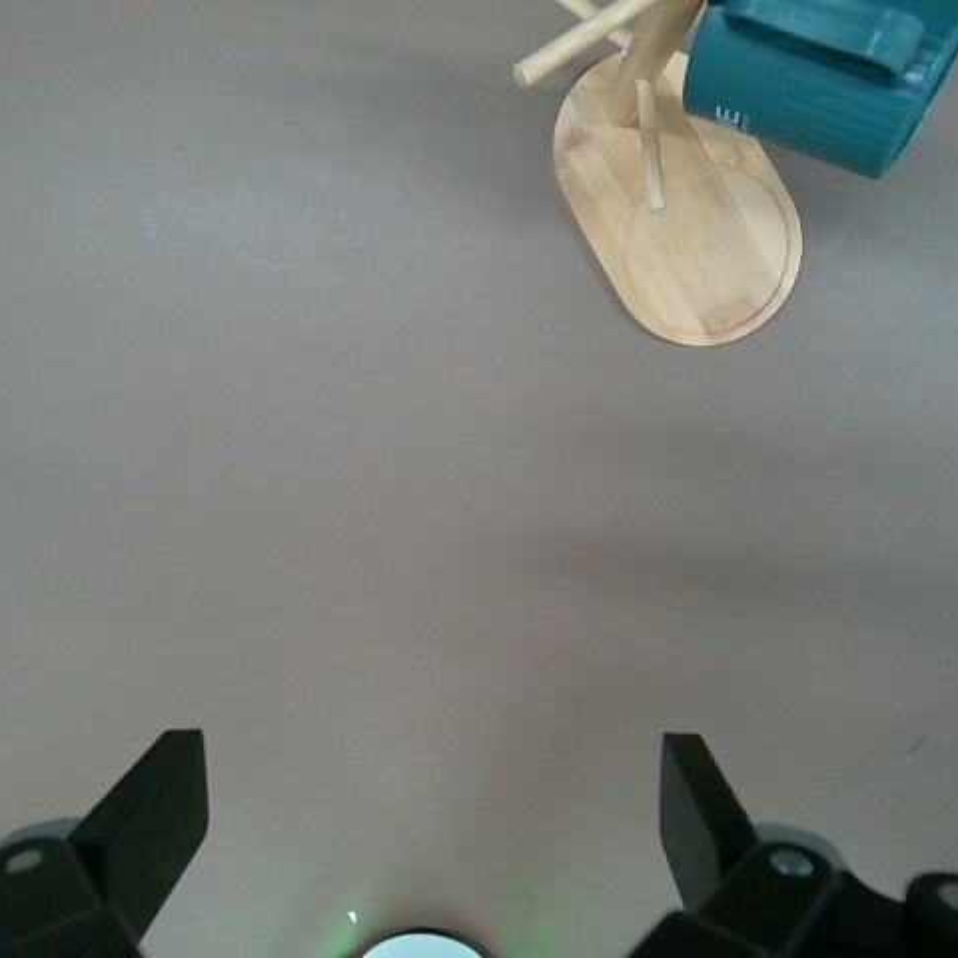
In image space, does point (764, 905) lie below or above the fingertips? Point (764, 905) appears below the fingertips in the 2D image.
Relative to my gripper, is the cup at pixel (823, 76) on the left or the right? With respect to the fingers, the cup at pixel (823, 76) is located on the right.
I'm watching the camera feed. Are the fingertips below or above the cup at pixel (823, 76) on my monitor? In the picture, the fingertips are below the cup at pixel (823, 76).
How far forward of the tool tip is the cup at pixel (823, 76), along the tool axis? The gripper's remaining advance to be level with the cup at pixel (823, 76) is 17.4 cm.
